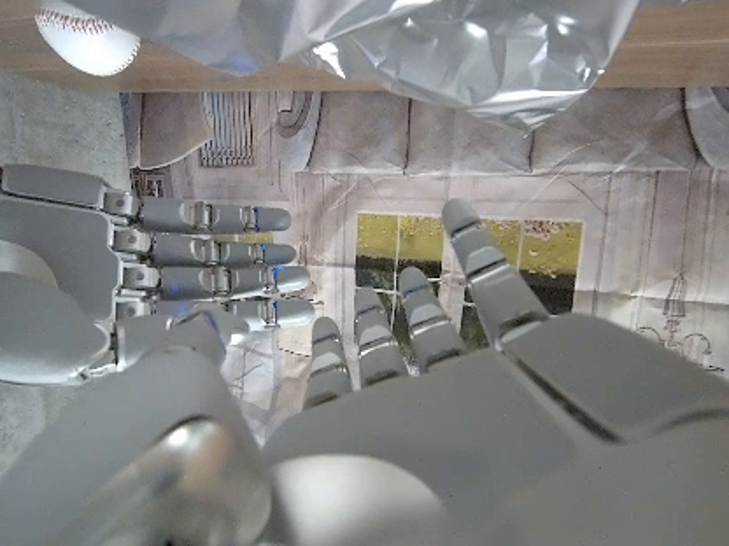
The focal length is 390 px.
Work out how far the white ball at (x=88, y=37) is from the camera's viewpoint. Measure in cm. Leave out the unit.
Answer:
28.4
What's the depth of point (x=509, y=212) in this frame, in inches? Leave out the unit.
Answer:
23.9
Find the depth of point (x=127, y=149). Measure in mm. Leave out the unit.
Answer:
833
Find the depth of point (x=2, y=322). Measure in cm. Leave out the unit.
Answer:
15.0
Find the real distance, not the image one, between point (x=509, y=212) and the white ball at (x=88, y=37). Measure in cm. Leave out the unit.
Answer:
53.9
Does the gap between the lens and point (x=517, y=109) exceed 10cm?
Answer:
Yes
